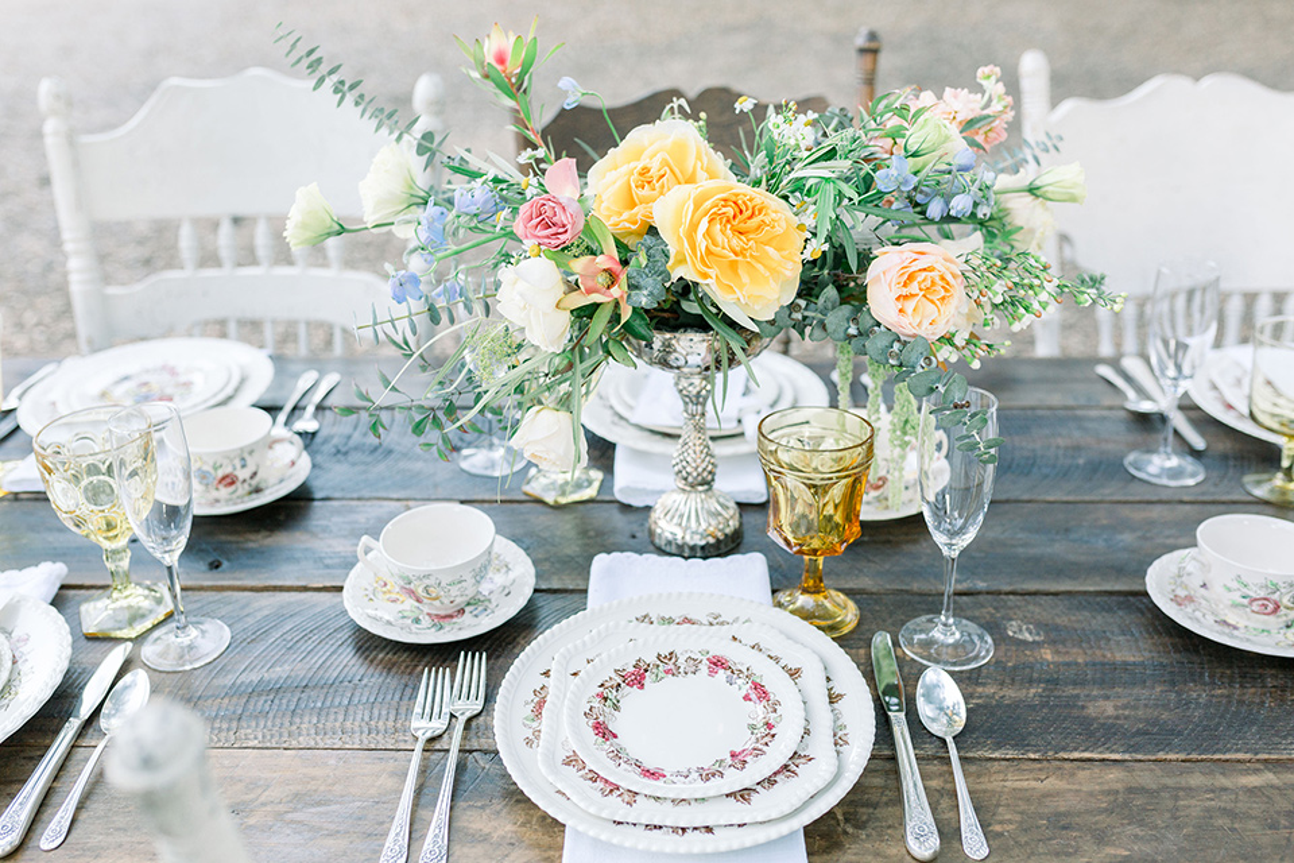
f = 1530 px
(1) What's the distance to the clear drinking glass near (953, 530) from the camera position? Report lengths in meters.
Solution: 1.110 m
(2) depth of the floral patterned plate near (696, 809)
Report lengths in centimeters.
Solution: 95.6 cm
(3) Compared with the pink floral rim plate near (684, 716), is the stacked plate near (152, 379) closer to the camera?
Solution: no
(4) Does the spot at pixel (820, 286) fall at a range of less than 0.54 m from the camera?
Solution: no
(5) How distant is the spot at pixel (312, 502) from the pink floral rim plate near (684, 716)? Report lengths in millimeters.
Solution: 472 mm
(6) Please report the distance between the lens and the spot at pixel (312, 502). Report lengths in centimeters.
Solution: 135.4 cm
